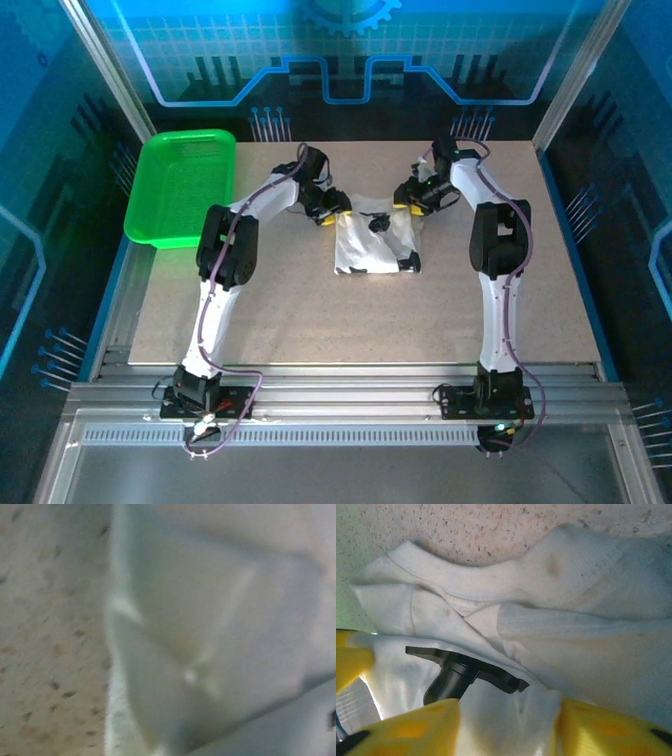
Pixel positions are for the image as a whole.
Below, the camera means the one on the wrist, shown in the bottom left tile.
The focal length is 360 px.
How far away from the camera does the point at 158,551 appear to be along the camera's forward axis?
96 mm

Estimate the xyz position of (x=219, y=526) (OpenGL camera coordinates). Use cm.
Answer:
(1.4, 2.9, -10.3)

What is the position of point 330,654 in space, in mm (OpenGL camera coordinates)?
(62, -9, -132)

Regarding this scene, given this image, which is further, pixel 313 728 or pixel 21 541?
pixel 313 728

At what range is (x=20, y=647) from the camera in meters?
0.09

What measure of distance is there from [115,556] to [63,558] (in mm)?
12

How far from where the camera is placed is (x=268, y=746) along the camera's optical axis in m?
0.09

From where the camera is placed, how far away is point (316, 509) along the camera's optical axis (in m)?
0.12

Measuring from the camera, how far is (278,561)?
10.9 cm

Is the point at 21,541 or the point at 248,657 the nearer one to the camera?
the point at 21,541

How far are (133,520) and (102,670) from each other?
0.04 m

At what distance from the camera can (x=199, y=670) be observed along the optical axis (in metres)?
0.10

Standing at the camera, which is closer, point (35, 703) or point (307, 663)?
point (35, 703)

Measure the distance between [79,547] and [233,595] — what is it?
0.139 ft

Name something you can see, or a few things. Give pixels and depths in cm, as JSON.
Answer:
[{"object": "t-shirt", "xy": [210, 622], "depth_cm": 10.1}]

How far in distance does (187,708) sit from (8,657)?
0.154 feet

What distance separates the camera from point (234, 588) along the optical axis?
10.2 centimetres

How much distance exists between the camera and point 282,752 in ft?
0.31
